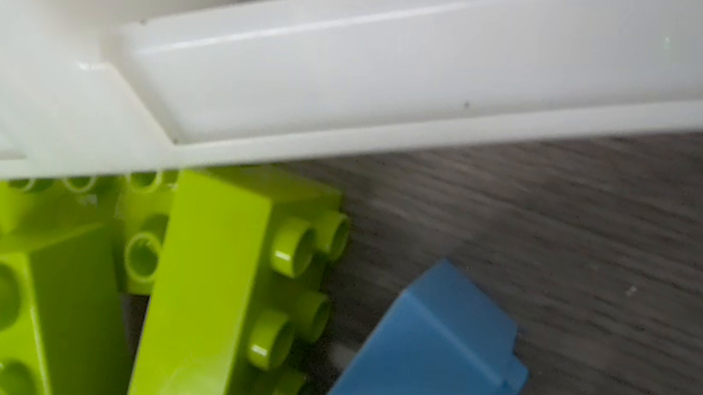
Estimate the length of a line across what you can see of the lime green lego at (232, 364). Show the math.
True span ≈ 3.3 cm
Edges: (141, 343), (306, 382)
Span in pixels = sqrt((306 - 141)^2 + (382 - 343)^2) = 170 px
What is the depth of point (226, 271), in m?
0.10
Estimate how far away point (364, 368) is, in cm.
9.0
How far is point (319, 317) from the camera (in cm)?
11.9
